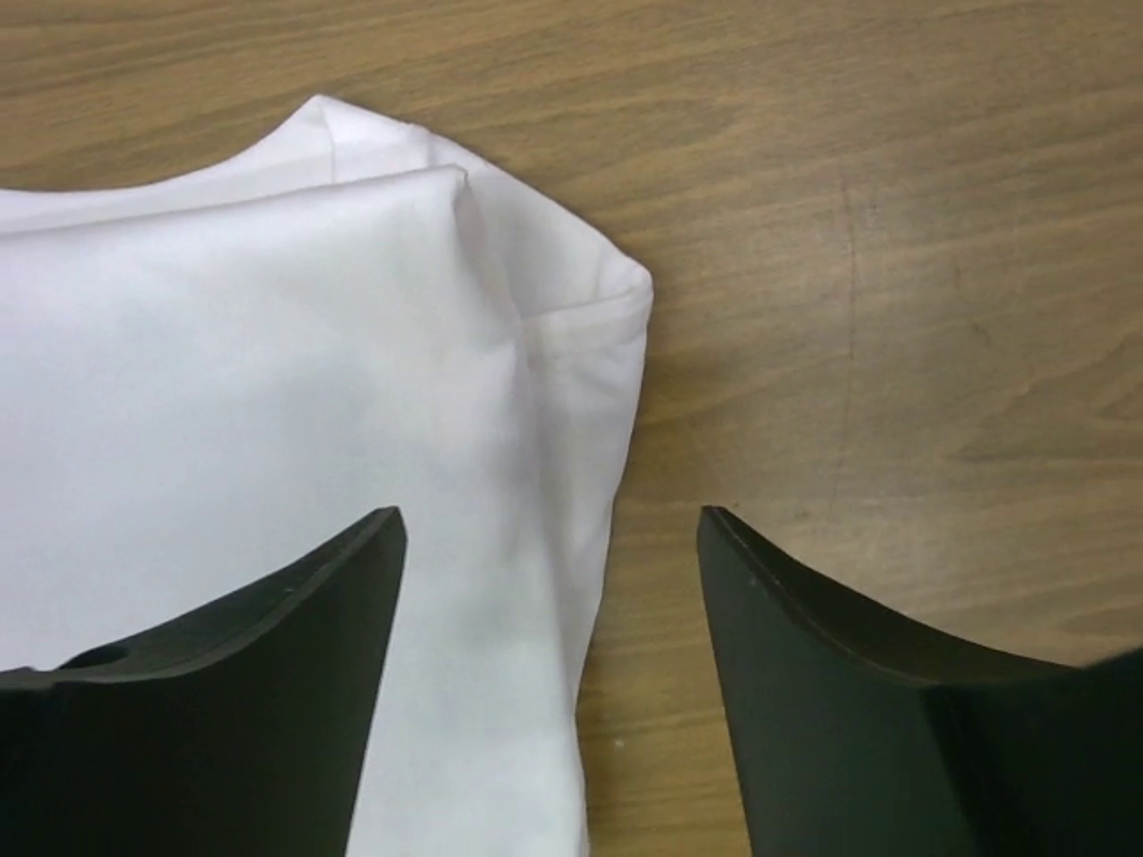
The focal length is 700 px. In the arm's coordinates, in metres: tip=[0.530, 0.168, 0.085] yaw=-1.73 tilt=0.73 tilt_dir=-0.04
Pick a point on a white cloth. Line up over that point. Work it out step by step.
White cloth: pixel (292, 338)
Where the gripper would land: (578, 468)
Gap right in the image: about -0.074 m
Gap up in the image: about 0.040 m
Image right, in the arm's axes = (cos(yaw), sin(yaw)) = (cos(-1.73), sin(-1.73)) = (-0.159, -0.987)
Image up, in the arm's axes = (-sin(yaw), cos(yaw)) = (0.987, -0.159)
Move = gap right * image right + gap up * image up = -0.074 * (-0.159, -0.987) + 0.040 * (0.987, -0.159) = (0.051, 0.067) m
Target = tip + move = (0.530, 0.168) + (0.051, 0.067) = (0.581, 0.235) m
Distance to move = sqrt(0.051^2 + 0.067^2) = 0.084 m
Already lined up (within 0.02 m)? 0.084 >= 0.02, so no
